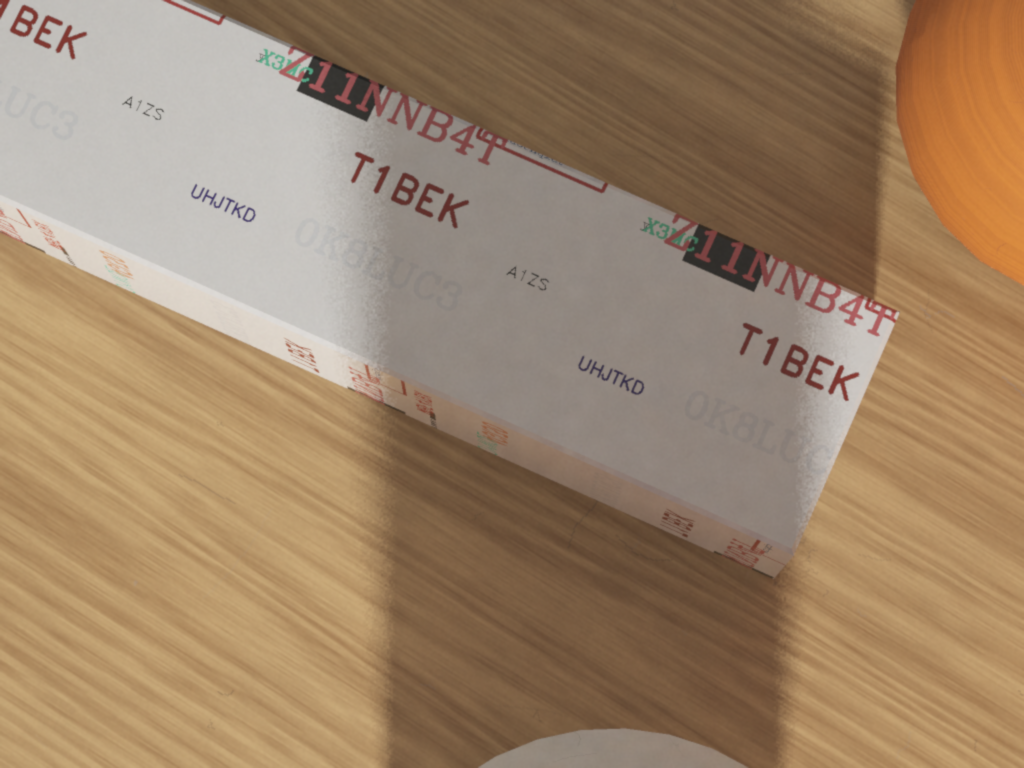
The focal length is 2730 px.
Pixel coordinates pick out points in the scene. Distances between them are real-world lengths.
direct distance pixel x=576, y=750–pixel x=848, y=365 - 12.5 cm
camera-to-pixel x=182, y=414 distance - 47.4 cm
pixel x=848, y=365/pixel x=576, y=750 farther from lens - pixel x=848, y=365
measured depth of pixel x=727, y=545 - 45.5 cm
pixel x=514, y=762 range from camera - 33.7 cm
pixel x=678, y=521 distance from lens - 45.4 cm
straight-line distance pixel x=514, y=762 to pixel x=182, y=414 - 15.4 cm
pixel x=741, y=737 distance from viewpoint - 46.4 cm
